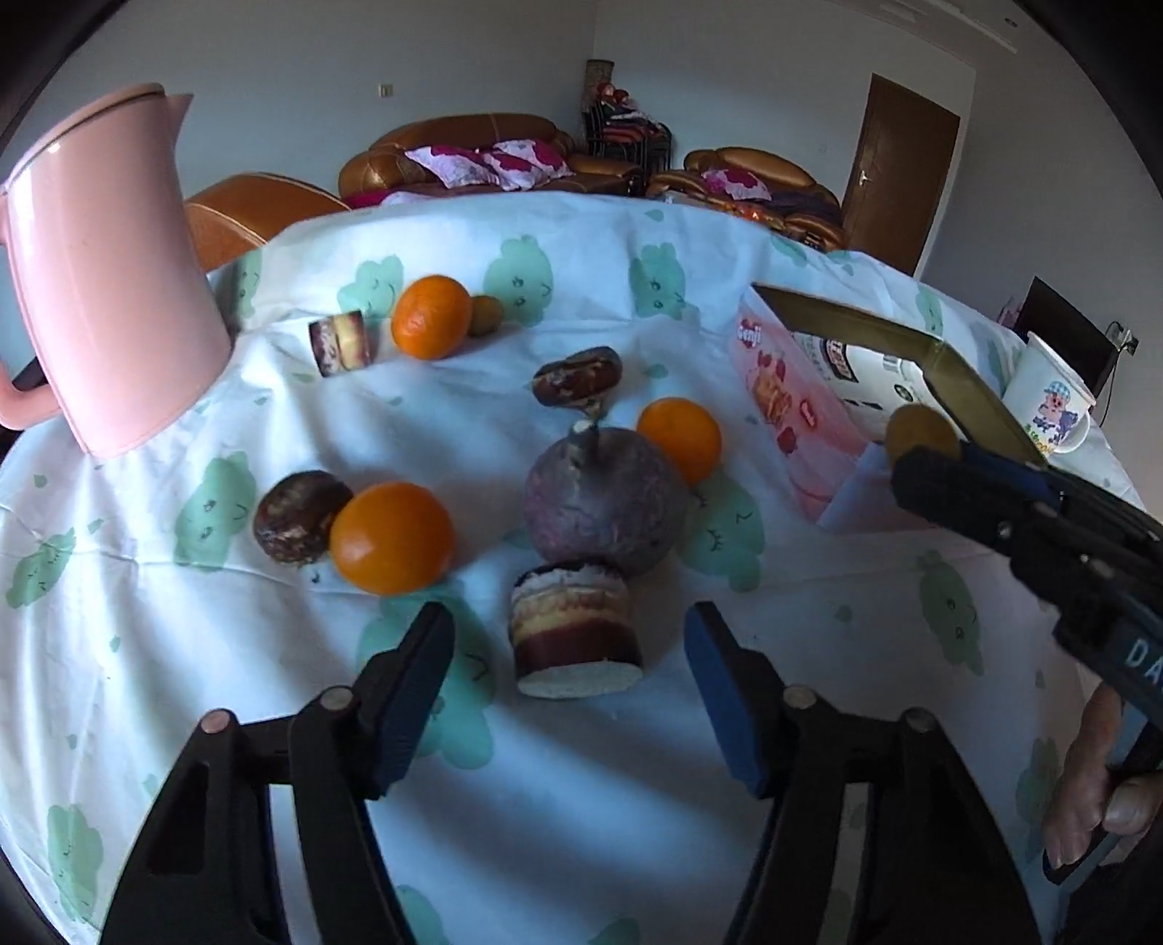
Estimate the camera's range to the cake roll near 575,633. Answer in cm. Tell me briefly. The distance from the camera to the cake roll near 575,633 is 10.3 centimeters.
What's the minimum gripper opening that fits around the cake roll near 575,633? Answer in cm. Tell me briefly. The true width of the cake roll near 575,633 is 3.1 centimeters.
